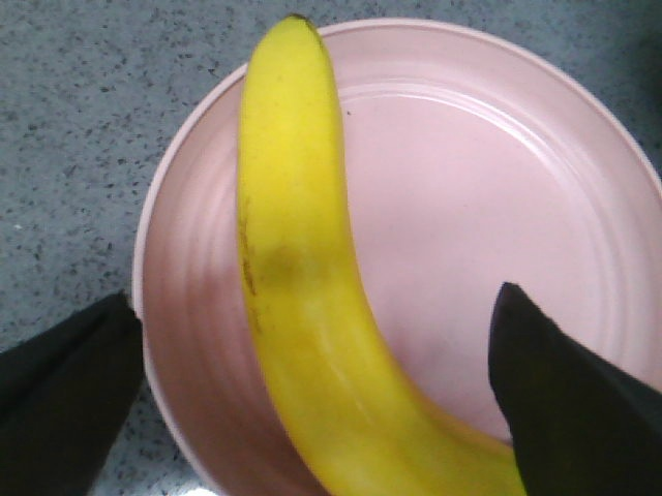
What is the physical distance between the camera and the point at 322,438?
0.139m

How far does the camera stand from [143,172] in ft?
0.682

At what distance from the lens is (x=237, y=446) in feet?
0.531

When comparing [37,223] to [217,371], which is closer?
[217,371]

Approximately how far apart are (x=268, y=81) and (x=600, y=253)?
148mm

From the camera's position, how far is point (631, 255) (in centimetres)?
20.2

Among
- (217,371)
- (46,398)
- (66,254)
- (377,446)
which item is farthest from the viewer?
(66,254)

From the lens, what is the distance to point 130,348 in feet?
0.301

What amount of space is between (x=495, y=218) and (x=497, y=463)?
0.327ft

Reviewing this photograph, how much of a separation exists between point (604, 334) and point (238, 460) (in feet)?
0.472

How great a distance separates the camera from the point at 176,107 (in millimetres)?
218

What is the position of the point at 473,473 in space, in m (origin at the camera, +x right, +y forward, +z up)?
(0.038, 0.137, -0.067)

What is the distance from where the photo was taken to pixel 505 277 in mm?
204

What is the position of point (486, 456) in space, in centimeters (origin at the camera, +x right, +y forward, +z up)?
(4.3, 14.3, -6.5)

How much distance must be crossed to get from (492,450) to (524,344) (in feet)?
0.224

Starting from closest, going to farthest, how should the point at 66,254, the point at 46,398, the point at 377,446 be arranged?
1. the point at 46,398
2. the point at 377,446
3. the point at 66,254

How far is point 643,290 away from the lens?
198mm

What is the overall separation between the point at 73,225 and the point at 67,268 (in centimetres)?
1.7

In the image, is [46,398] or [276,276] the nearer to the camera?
[46,398]

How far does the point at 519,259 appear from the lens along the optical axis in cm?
20.6

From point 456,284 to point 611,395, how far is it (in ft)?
0.428

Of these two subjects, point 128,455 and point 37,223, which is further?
point 37,223

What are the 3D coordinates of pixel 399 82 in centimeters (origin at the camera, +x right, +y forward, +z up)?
(2.8, 21.0, 5.9)
